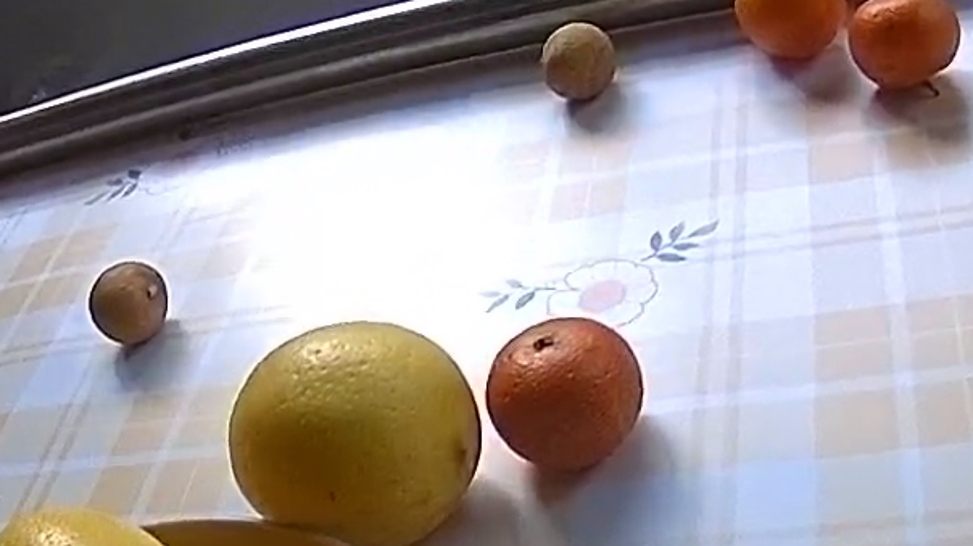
<question>Give your best guess for how wide the lemon at [356, 426] is. Round it.</question>
<answer>Maybe 6 centimetres.</answer>
<question>Report the depth value at the lemon at [356, 426]. Round it.</question>
<answer>Depth: 26 centimetres.</answer>
